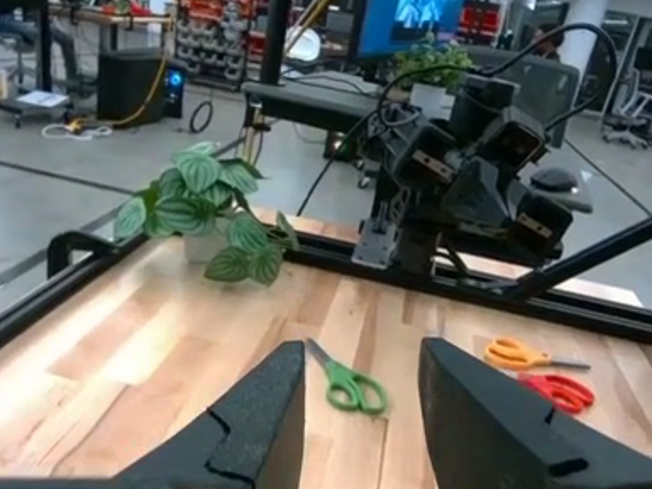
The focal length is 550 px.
depth from camera for the spot at (44, 97)
(A) 0.92 metres
(B) 0.43 metres
(C) 1.98 metres
(D) 4.28 metres
Answer:
D
Has the spot at (122, 154) got more than 6.8 metres of space between it and the camera?
(A) Yes
(B) No
Answer:
B
Say which is nearer to the lens: the spot at (463, 371) or the spot at (271, 466).
(A) the spot at (463, 371)
(B) the spot at (271, 466)
Answer:
B
So how far away from us is the spot at (637, 171) in this picture?
(A) 5.31 metres
(B) 9.49 metres
Answer:
A
What distance is the spot at (527, 410) from the camera at?
(A) 0.07 metres
(B) 0.02 metres
(C) 0.04 metres
Answer:
A
So how far away from us is the spot at (295, 192) in this picture?
(A) 3.53 metres
(B) 6.49 metres
Answer:
A
Kindly provide the distance between the spot at (527, 410) and the spot at (295, 192).
(A) 3.48 metres
(B) 1.93 metres
Answer:
A
